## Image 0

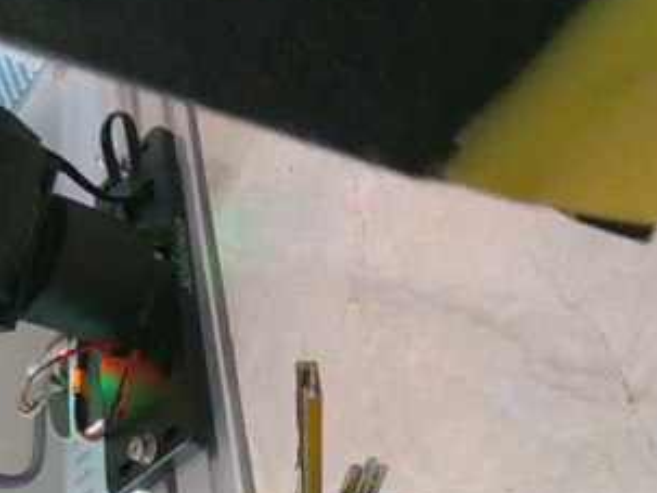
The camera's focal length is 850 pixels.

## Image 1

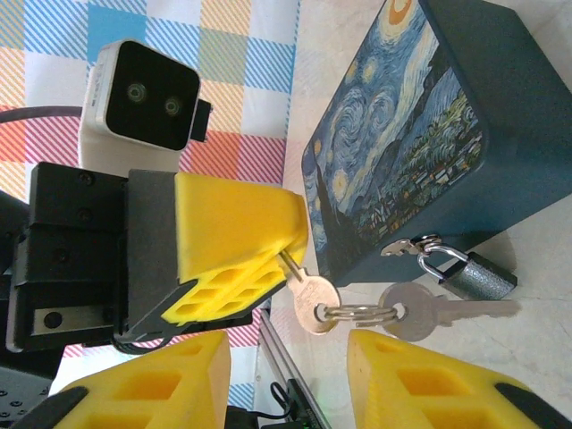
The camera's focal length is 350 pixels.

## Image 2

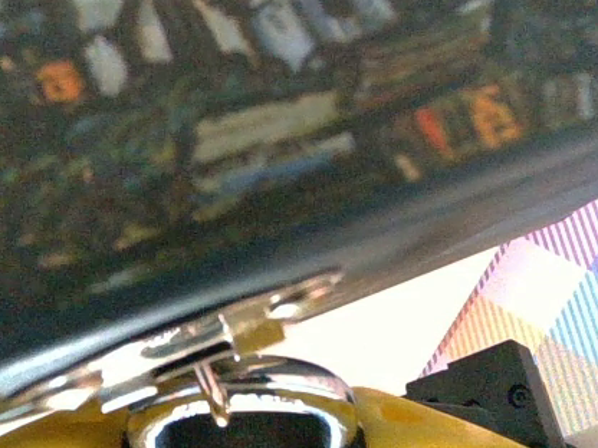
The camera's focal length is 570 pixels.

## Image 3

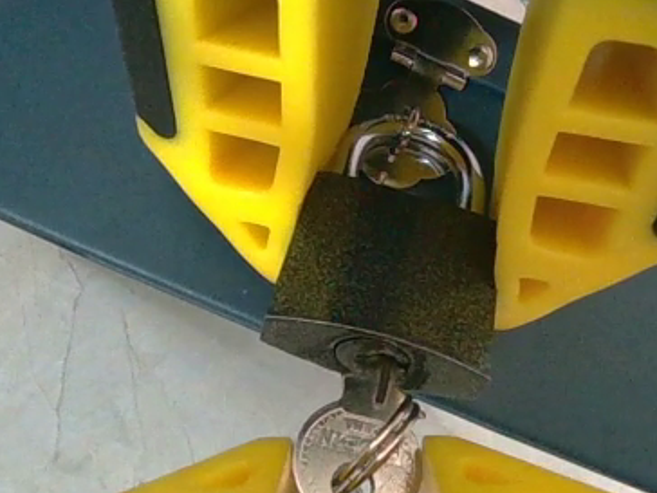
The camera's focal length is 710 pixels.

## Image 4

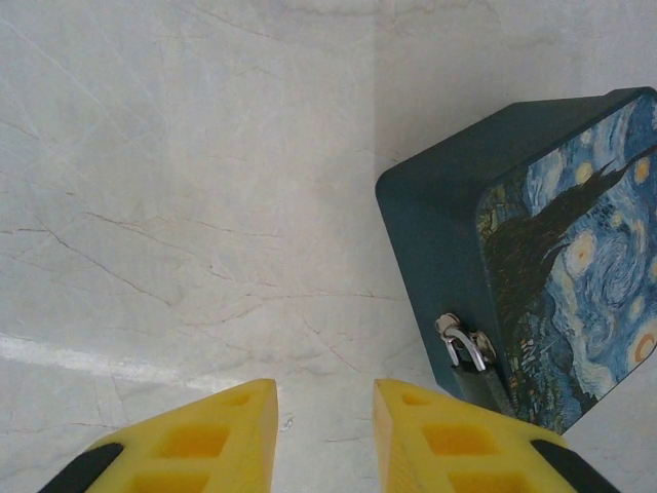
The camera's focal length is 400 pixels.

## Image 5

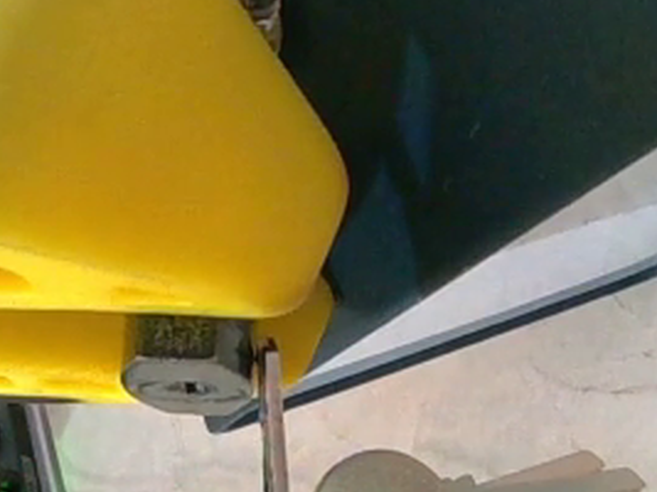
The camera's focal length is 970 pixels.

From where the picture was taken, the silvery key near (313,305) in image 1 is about 10.1 centimetres away.
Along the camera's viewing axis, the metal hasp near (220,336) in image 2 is 6.0 centimetres out.
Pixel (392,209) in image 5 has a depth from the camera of 10.2 centimetres.
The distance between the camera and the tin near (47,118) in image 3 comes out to 12.8 centimetres.
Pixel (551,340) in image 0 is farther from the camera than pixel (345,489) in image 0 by 16.9 centimetres.
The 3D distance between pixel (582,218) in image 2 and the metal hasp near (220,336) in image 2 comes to 72.5 centimetres.
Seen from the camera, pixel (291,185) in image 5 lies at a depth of 8.1 centimetres.
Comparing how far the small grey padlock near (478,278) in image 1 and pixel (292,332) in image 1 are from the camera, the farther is pixel (292,332) in image 1.
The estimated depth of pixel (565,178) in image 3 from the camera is 8.5 centimetres.
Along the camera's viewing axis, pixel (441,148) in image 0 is 4.1 centimetres out.
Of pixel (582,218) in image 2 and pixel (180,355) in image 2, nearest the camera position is pixel (180,355) in image 2.
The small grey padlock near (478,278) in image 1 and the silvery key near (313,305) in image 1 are 14.1 centimetres apart.
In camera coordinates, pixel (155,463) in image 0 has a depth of 37.0 centimetres.
